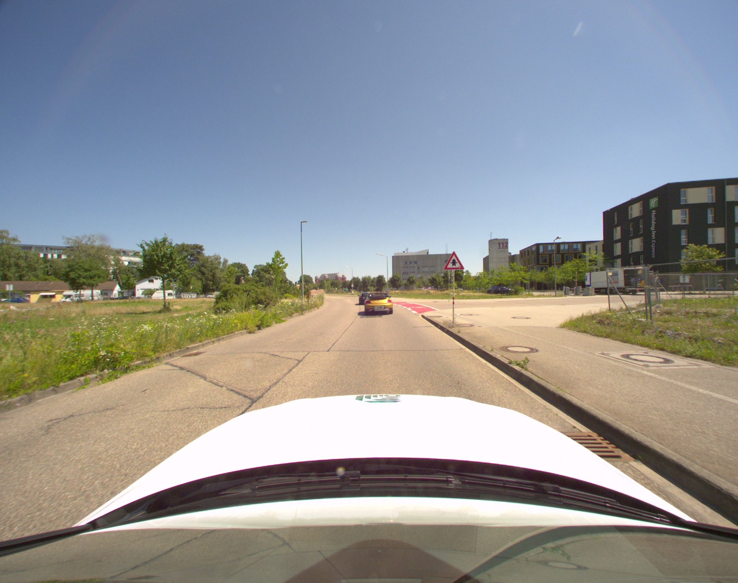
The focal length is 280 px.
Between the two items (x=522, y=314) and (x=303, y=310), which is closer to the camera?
(x=522, y=314)

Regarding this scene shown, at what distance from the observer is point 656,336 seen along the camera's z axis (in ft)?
21.3

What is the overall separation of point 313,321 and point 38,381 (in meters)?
10.3

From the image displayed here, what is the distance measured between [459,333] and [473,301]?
2185 centimetres

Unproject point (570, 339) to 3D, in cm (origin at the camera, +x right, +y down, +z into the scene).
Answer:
(496, 122, 696)

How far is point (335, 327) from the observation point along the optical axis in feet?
37.8

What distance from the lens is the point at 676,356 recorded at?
5159 mm

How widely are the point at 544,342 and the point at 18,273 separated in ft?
373

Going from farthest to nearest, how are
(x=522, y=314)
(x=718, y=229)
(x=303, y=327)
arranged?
(x=718, y=229) > (x=522, y=314) > (x=303, y=327)

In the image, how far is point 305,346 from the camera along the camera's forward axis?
755 centimetres

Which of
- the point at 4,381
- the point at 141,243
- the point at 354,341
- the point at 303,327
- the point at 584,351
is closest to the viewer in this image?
the point at 4,381

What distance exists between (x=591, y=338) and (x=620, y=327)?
1.19 metres

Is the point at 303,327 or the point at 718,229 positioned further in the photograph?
the point at 718,229

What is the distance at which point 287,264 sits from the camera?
27.7 metres

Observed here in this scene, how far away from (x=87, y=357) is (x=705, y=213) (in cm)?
6539

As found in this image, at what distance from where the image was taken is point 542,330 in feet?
27.8

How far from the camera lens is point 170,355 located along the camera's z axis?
7.01m

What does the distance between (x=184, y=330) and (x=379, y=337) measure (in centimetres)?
569

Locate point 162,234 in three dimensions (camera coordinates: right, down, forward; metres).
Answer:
(-14.78, -3.81, 19.26)

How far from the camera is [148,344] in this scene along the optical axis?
21.7 ft

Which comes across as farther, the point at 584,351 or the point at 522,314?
the point at 522,314

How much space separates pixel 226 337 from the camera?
9621 millimetres

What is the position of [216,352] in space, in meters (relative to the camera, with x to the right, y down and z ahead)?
(-4.14, 1.63, 7.25)
